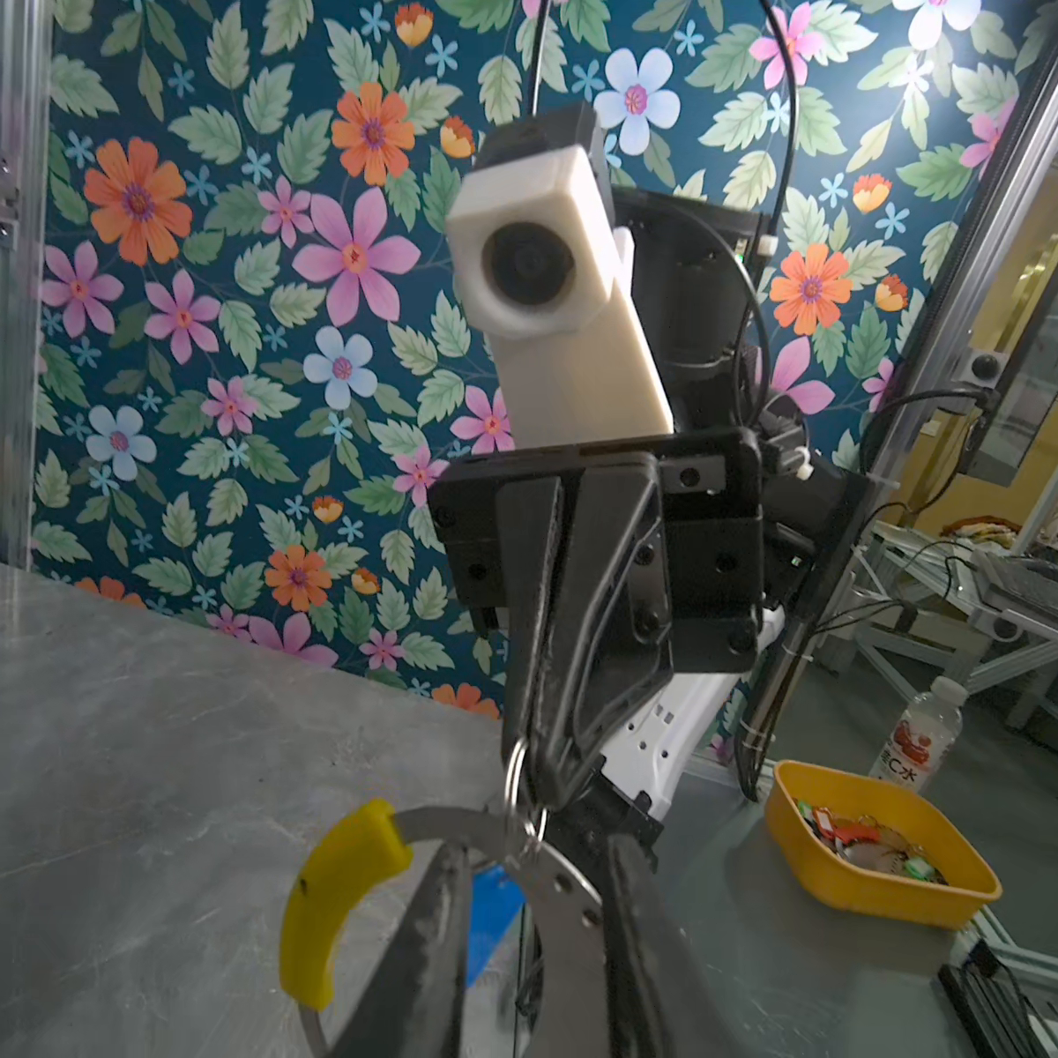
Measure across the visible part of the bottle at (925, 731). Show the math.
Actual size: about 15.5 cm
Endpoints: (894, 784), (955, 682)
Size in the image = sqrt((955 - 894)^2 + (784 - 682)^2) = 119 px
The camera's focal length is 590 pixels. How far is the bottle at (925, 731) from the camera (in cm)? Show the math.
Distance = focal length * actual size / size in the image = 590 * 15.5 / 119 = 76.8 cm
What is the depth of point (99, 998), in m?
0.38
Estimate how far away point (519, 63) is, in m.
0.61
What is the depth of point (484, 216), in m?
0.13
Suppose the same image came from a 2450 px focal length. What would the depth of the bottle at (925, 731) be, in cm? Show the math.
Distance = focal length * actual size / size in the image = 2450 * 15.5 / 119 = 319.1 cm
